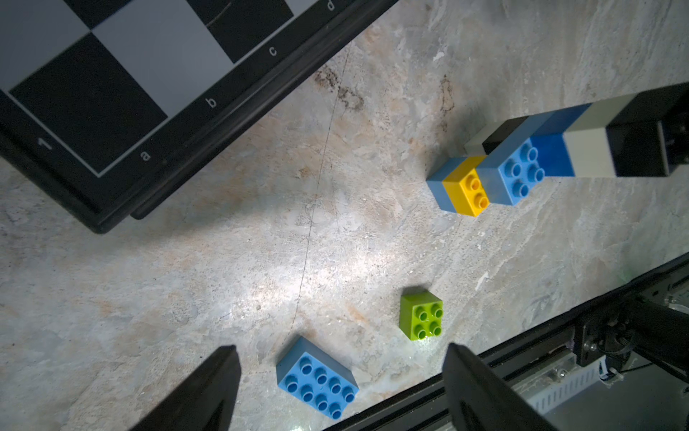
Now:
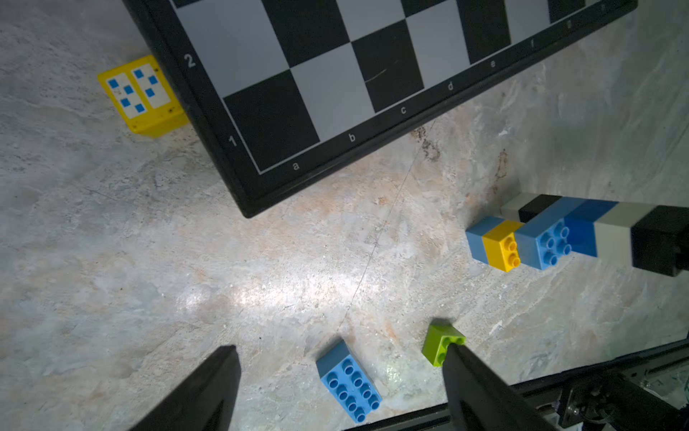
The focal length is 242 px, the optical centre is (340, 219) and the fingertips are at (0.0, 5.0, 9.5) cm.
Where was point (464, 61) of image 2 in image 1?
out of view
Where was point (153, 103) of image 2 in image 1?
out of view
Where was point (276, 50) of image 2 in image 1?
[61, 9]
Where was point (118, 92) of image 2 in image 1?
out of view
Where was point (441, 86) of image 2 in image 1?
[316, 8]
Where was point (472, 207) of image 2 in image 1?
[420, 154]
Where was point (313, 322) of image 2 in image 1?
[260, 326]
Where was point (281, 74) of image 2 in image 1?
[81, 42]
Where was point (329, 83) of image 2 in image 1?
[154, 38]
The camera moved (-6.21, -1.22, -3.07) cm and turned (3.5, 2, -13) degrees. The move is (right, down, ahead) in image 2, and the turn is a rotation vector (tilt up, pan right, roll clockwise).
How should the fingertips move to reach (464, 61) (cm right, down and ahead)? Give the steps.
Same point in image 1: out of view, so can't triangulate
Depth: about 16.5 cm
Right of the camera: about 8.6 cm
Down from the camera: about -10.1 cm
From the fingertips = (right, down, depth) - fingertips = (8.6, -10.1, 16.5) - (0.0, 5.0, 9.5) = (8.6, -15.1, 7.0) cm
Between the fingers? no
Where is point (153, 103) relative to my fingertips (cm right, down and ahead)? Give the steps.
Same point in image 1: out of view, so can't triangulate
Depth: about 12.8 cm
Right of the camera: about -9.9 cm
Down from the camera: about -5.8 cm
From the fingertips = (right, down, depth) - fingertips = (-9.9, -5.8, 12.8) - (0.0, 5.0, 9.5) = (-9.9, -10.8, 3.3) cm
Between the fingers? no
